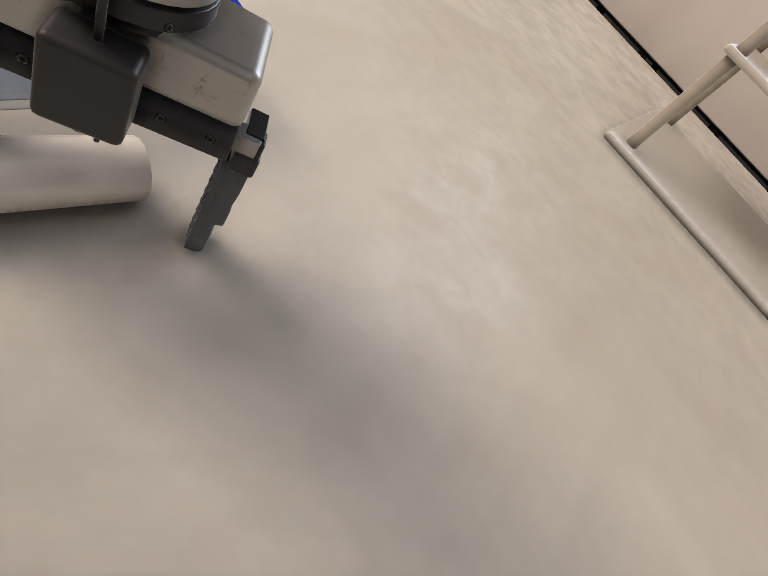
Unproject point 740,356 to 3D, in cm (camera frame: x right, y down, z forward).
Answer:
(45.3, 8.7, 65.6)

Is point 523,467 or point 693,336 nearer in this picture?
point 523,467

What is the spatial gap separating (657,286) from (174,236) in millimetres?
567

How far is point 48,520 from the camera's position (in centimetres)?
20.2

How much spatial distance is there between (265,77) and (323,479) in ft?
1.07

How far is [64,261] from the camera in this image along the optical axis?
0.26 meters

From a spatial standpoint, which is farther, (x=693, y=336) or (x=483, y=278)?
(x=693, y=336)

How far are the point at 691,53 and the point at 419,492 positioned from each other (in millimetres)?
1568

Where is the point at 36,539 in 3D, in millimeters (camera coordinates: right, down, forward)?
(-133, 96, 197)

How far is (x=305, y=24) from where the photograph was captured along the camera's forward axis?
51.6 cm

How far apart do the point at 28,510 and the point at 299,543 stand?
0.11m

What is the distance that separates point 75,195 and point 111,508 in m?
0.15

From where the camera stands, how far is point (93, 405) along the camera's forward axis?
232 mm

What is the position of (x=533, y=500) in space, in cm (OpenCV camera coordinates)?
(9.9, 14.1, 34.1)

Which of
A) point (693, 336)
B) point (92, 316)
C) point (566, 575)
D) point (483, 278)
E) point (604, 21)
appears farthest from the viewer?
point (604, 21)

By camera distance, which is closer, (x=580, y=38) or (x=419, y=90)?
(x=419, y=90)

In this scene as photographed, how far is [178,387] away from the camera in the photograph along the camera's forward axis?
0.841 feet

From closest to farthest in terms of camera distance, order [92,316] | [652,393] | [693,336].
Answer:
1. [92,316]
2. [652,393]
3. [693,336]

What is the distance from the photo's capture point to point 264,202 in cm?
35.5

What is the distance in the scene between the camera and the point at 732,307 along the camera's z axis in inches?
28.95

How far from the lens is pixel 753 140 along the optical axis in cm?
138.8

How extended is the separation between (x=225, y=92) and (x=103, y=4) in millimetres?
50

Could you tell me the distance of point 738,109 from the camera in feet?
4.54
